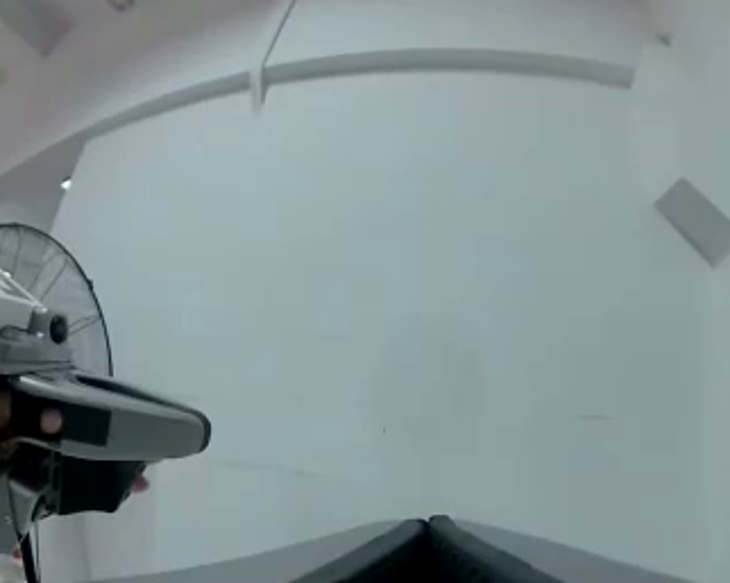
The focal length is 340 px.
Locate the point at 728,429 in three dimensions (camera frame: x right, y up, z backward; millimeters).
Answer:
(925, -328, -533)

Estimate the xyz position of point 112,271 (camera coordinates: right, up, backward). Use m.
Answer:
(-0.998, 0.105, -1.250)

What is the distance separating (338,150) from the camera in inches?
44.14

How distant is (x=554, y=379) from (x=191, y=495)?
108.2cm

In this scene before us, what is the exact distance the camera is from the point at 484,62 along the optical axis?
108.8cm

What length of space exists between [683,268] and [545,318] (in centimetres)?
46.5

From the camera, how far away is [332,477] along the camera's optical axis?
80.1 cm

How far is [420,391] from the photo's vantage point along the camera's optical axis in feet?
2.669

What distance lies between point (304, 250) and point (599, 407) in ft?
2.998

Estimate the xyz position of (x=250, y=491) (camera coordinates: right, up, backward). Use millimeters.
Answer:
(-334, -536, -844)

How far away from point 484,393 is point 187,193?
123.5 centimetres

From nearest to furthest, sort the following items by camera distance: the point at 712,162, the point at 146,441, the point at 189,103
the point at 146,441, the point at 712,162, the point at 189,103

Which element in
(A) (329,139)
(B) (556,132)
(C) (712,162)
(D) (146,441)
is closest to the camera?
(D) (146,441)

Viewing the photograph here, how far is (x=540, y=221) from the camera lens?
0.876 meters

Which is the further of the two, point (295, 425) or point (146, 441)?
point (295, 425)

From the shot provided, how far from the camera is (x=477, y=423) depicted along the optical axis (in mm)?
753

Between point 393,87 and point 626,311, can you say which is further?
point 393,87

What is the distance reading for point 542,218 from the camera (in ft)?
2.875

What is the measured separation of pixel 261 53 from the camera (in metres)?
1.342

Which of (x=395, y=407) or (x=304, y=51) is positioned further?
(x=304, y=51)

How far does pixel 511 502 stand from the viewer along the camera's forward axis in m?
0.669

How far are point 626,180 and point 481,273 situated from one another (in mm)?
565

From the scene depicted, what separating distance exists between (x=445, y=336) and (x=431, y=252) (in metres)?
0.236
